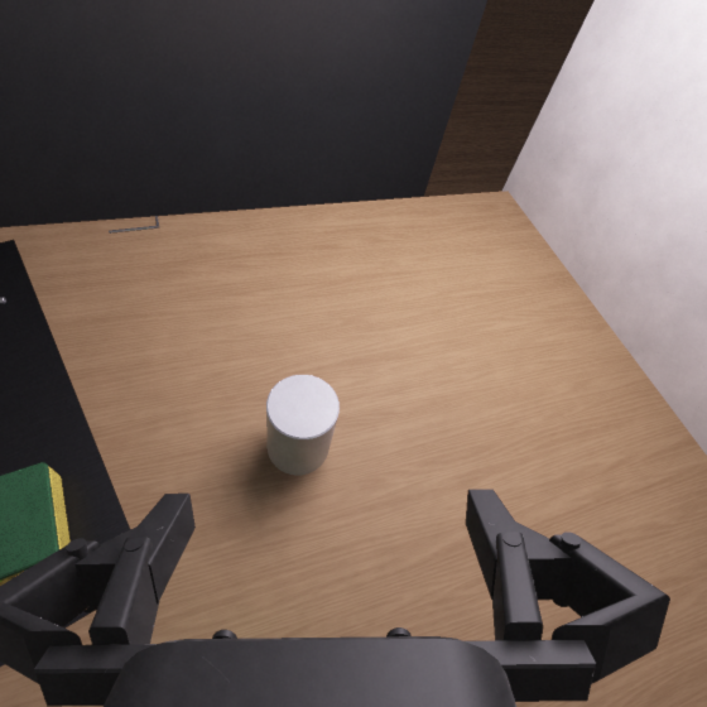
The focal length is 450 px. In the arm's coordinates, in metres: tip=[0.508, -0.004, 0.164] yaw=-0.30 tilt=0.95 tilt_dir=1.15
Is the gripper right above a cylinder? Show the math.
Cylinder: pixel (301, 423)
Where the gripper would land if it went straight down: (296, 597)
Offset right in the picture ~ -0.006 m
Offset up in the picture ~ 0.105 m
Picture right, in the arm's axes = (cos(yaw), sin(yaw)) = (cos(-0.30), sin(-0.30)) = (0.955, -0.296)
Picture up, in the arm's axes = (-sin(yaw), cos(yaw)) = (0.296, 0.955)
Move = offset right * picture right + offset up * picture up = -0.006 * (0.955, -0.296) + 0.105 * (0.296, 0.955) = (0.025, 0.102) m
Target = tip + move = (0.508, -0.004) + (0.025, 0.102) = (0.533, 0.098) m
Distance to move = sqrt(0.025**2 + 0.102**2) = 0.105 m
Lined up (within 0.02 m)? 0.105 >= 0.02, so no
